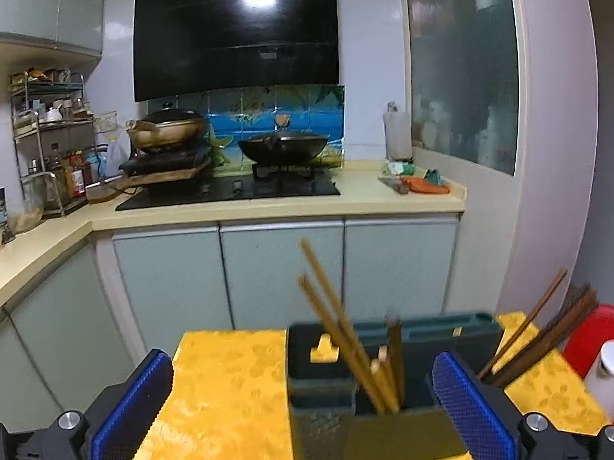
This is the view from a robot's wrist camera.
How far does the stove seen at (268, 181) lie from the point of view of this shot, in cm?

113.0 centimeters or so.

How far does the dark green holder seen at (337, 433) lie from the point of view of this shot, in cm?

26.0 centimeters or so.

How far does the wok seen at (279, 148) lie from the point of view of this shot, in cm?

95.5 centimeters or so.

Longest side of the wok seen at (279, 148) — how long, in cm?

About 28.1 centimeters, I think.

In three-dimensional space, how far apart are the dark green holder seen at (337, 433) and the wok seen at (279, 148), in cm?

Best guess: 86.6 centimeters.

